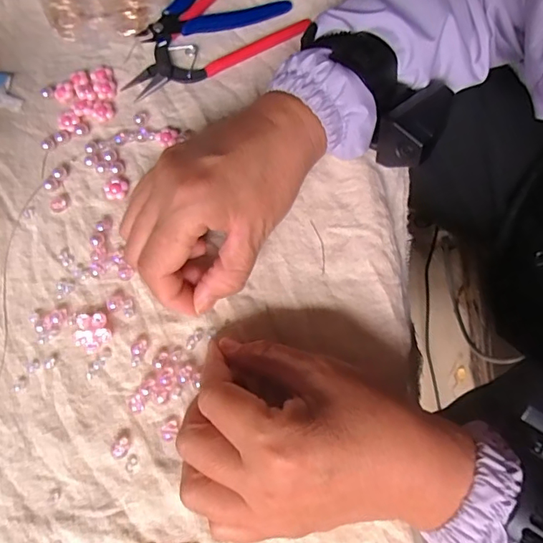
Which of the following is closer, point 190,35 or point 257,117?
point 257,117

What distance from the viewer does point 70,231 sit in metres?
0.311

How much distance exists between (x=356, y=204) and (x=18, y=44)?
286 millimetres

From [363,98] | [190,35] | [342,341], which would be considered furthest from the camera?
[190,35]

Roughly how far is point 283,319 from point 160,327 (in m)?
0.076

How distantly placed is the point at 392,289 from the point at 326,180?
0.085m

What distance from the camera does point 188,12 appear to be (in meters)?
0.350

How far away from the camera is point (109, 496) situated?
0.910ft

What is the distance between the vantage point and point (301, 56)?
0.910 feet

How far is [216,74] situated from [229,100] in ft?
0.081

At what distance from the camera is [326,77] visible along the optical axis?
0.881 ft

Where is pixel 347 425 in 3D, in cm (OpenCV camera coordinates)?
(3.6, 7.1, 23.5)

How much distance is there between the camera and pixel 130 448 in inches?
11.12

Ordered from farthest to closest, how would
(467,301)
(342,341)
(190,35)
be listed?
(467,301)
(190,35)
(342,341)

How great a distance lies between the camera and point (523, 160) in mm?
417

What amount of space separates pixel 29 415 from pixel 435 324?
689 mm

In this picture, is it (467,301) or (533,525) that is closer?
(533,525)

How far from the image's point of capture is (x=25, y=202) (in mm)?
313

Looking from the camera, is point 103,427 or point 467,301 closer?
point 103,427

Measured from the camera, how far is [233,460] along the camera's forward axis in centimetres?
23.5

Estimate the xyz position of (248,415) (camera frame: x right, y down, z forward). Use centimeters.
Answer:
(-1.1, 6.6, 23.2)

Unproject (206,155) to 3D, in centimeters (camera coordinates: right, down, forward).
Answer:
(-3.5, -6.4, 24.9)

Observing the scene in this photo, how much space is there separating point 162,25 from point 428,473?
33.7 cm
